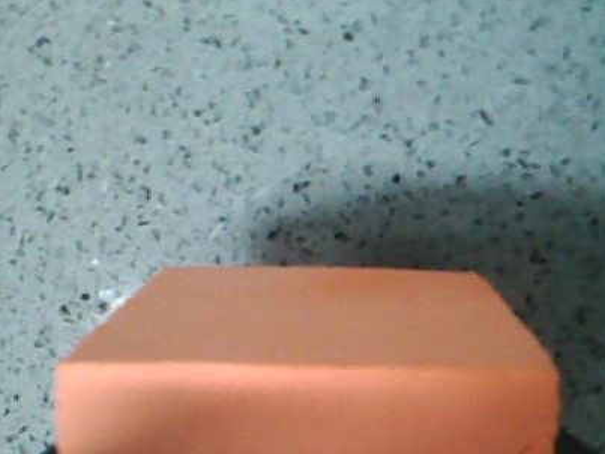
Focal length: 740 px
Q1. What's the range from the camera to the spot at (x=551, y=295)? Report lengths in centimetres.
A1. about 15.0cm

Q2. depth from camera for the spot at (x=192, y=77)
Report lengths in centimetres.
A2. about 16.9cm

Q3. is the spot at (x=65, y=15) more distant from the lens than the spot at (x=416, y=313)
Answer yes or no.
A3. yes

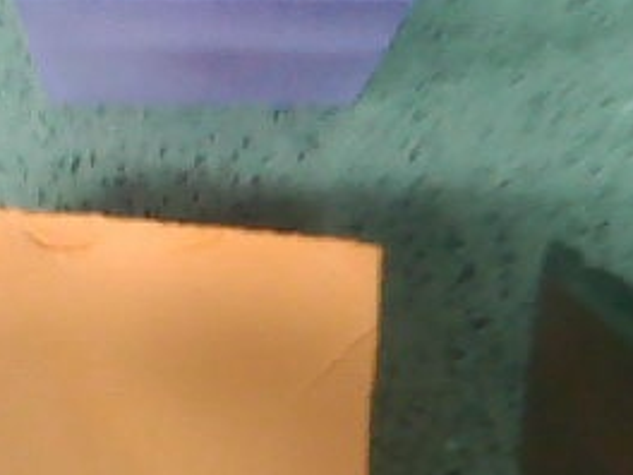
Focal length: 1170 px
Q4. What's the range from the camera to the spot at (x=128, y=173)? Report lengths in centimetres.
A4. about 22.8cm

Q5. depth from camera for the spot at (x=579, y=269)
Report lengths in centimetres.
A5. about 11.2cm

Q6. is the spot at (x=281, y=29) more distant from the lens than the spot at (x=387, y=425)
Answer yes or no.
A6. no

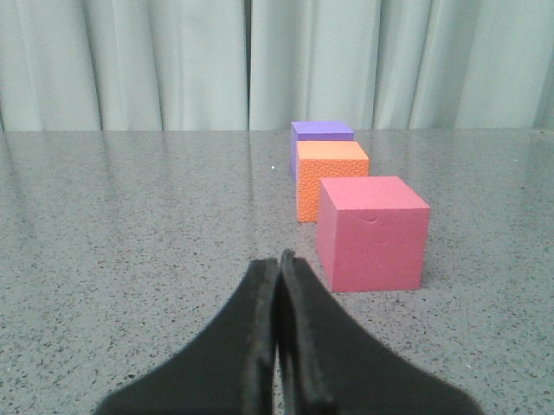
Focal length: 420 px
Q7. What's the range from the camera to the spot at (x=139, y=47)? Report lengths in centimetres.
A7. about 66.6cm

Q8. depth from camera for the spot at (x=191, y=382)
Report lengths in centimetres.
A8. about 6.2cm

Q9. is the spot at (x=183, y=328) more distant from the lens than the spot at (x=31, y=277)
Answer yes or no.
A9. no

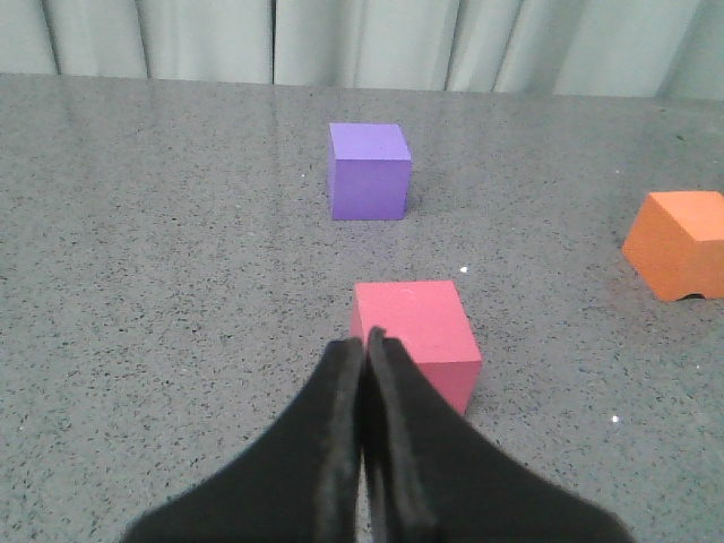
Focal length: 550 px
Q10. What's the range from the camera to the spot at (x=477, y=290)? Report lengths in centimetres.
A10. about 41.6cm

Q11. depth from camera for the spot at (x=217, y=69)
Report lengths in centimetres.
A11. about 65.8cm

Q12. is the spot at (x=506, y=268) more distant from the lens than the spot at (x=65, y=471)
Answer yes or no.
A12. yes

